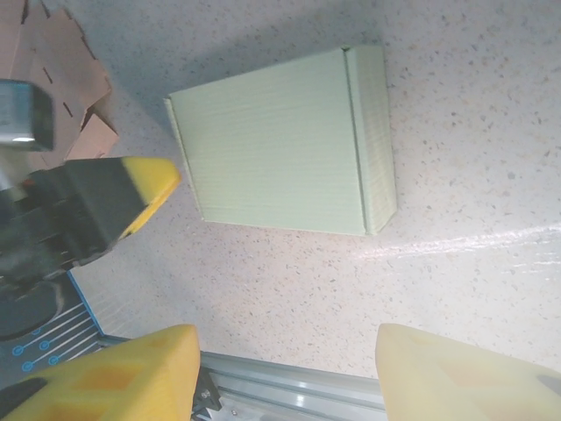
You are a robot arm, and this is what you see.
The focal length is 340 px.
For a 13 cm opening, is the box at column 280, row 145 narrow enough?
yes
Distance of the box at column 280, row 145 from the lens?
20.5 cm
